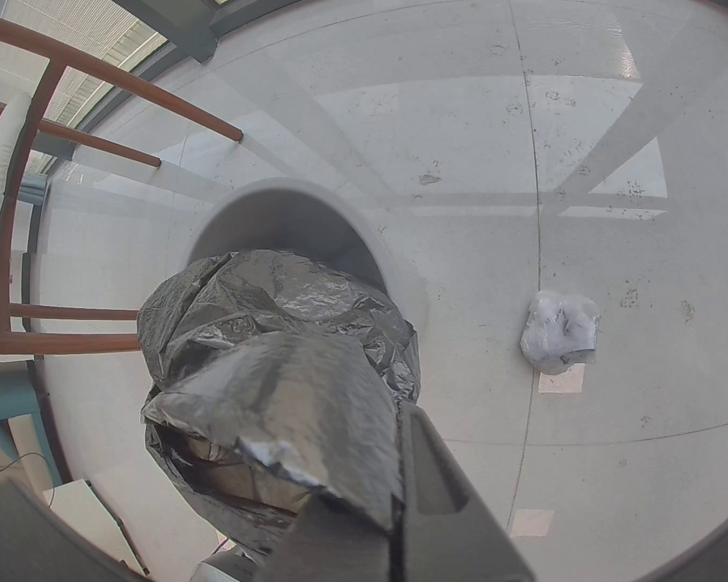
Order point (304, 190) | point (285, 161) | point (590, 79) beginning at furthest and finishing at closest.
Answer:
1. point (285, 161)
2. point (590, 79)
3. point (304, 190)

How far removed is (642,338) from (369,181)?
1.597 feet

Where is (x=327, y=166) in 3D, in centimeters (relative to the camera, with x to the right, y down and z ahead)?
(-6.7, -21.4, 45.8)

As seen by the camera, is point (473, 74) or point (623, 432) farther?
point (473, 74)

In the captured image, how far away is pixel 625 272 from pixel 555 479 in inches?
13.20

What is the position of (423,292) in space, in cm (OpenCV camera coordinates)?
(8.7, 0.3, 40.5)

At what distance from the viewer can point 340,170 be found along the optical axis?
0.449 m

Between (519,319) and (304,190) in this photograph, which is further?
(519,319)

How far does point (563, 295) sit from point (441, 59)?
17.01 inches

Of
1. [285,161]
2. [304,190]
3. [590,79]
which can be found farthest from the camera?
[285,161]

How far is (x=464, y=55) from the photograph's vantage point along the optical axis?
358mm

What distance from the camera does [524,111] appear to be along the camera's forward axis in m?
0.331

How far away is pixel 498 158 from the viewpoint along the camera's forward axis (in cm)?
35.2

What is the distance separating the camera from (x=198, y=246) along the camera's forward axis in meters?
0.223

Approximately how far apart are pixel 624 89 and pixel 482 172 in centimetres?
30.1

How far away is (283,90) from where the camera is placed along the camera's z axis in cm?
49.8

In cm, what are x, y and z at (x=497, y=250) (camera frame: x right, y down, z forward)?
(18.6, -5.6, 36.2)

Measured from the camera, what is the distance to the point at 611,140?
28.2cm

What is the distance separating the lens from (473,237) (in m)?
0.374

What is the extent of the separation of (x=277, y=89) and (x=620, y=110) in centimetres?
65.5

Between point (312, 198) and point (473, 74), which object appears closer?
point (312, 198)

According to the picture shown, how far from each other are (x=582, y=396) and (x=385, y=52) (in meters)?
0.669

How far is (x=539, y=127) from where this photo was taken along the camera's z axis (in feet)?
1.064
